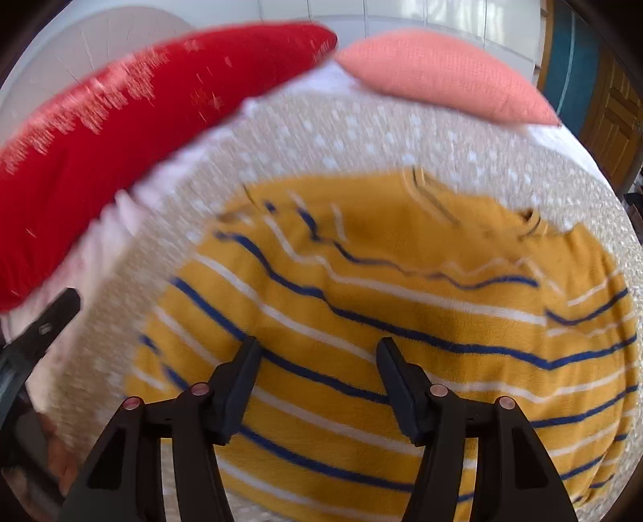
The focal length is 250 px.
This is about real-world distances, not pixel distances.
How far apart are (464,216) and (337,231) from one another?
4.28 inches

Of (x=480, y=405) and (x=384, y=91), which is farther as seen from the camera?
(x=384, y=91)

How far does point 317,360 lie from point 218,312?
0.058m

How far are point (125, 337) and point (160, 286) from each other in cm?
5.3

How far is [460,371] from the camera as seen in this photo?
10.1cm

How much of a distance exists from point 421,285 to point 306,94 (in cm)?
39.1

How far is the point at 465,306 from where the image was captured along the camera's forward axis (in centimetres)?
11.2

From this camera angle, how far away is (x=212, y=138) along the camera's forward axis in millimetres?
308

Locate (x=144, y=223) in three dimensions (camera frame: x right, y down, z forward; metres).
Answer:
(-0.191, -0.060, 0.222)

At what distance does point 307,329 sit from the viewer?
12.4 cm

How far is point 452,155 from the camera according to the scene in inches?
9.45

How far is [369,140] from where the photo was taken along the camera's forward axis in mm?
260

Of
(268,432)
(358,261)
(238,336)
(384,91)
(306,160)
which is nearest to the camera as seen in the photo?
(268,432)

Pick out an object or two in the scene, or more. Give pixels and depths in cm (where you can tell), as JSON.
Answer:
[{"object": "beige dotted bedspread", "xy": [322, 136], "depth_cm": 26.7}, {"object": "wooden door", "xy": [614, 121]}]

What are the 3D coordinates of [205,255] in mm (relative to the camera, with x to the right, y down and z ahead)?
(-69, -14, 141)

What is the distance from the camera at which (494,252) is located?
5.60 inches

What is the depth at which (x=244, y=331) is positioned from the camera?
123 millimetres

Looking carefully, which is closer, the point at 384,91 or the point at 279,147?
the point at 279,147
